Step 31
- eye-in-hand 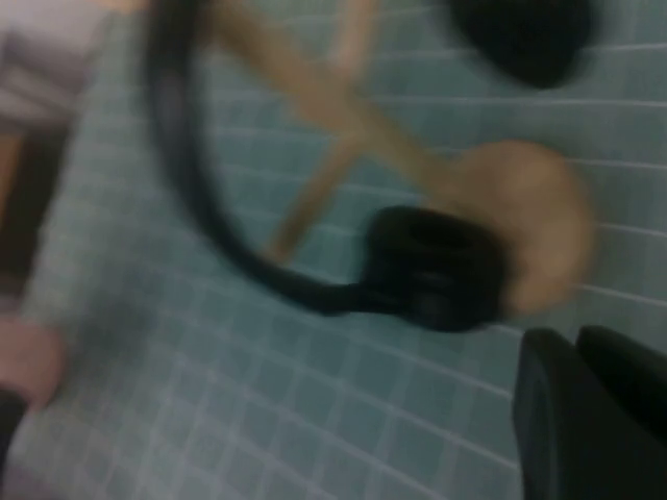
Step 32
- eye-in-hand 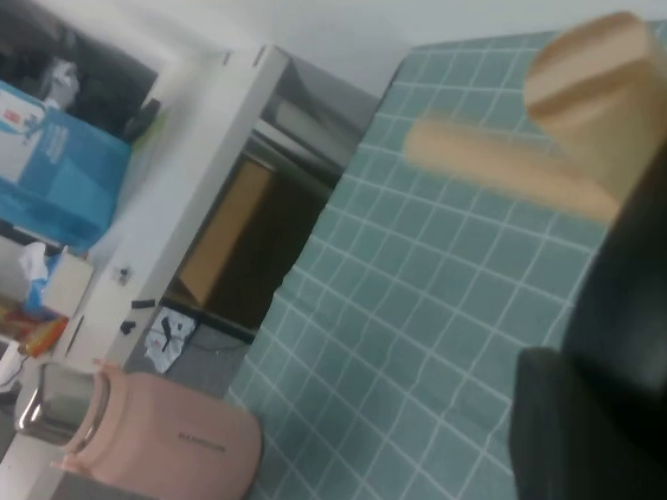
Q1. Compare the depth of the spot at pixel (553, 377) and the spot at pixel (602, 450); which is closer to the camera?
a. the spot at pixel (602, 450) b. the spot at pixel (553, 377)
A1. a

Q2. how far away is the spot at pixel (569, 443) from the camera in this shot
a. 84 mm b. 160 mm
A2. a

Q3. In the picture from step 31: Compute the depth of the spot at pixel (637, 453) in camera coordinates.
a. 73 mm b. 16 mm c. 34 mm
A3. a

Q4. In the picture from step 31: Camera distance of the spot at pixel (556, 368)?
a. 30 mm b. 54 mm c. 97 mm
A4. c

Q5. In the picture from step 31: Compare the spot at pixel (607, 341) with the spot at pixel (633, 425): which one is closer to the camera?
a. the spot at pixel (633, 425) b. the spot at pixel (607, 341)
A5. a

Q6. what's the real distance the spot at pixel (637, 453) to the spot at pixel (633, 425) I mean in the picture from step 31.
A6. 8 mm

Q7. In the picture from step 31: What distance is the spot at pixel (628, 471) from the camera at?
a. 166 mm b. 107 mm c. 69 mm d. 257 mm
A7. c

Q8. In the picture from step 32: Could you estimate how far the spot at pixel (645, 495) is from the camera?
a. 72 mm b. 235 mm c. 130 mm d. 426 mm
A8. a

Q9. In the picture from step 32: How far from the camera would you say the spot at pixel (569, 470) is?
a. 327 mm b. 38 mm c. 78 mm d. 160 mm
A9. c

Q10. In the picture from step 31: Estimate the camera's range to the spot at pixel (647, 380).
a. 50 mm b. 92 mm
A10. b

